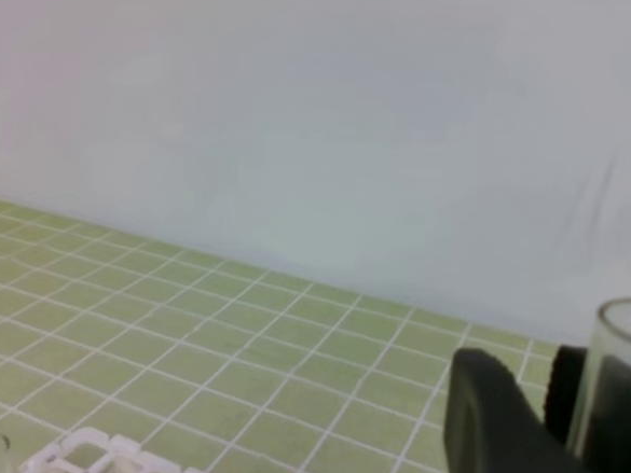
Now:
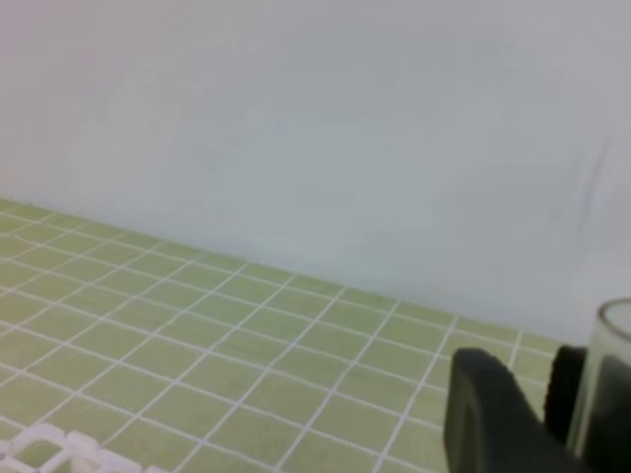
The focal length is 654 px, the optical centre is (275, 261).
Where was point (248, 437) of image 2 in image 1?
[273, 441]
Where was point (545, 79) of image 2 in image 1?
[555, 98]
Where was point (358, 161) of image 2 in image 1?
[374, 174]
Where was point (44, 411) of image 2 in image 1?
[81, 414]
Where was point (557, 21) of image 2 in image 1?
[566, 43]
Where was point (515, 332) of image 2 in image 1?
[526, 339]
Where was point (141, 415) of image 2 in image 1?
[172, 419]
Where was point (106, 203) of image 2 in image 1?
[130, 212]
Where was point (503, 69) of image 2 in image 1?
[514, 88]
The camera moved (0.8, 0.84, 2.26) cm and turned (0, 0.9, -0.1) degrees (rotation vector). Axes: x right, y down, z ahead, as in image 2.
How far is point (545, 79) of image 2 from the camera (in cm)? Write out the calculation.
In image 1: (555, 98)
Lens distortion: small
Corrected for the turn = (555, 98) rotated by (0, -0.9, 0.1) degrees = (543, 100)
Disparity in y = 100 - 79 = 21 px
Pixels from centre = 100 - 261 = -161 px
Depth = (focal length * move down - pixels from centre * move ahead) / disparity = (654 * 0.84 - (-161) * 2.26) / 21 = (549.36 - (-363.86)) / 21 = 913.22 / 21 = 43.5 cm
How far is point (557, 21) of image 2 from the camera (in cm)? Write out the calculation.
In image 1: (566, 43)
Lens distortion: small
Corrected for the turn = (566, 43) rotated by (0, -0.9, 0.1) degrees = (554, 45)
Disparity in y = 45 - 21 = 24 px
Pixels from centre = 45 - 261 = -216 px
Depth = (focal length * move down - pixels from centre * move ahead) / disparity = (654 * 0.84 - (-216) * 2.26) / 24 = (549.36 - (-488.16)) / 24 = 1037.52 / 24 = 43.2 cm
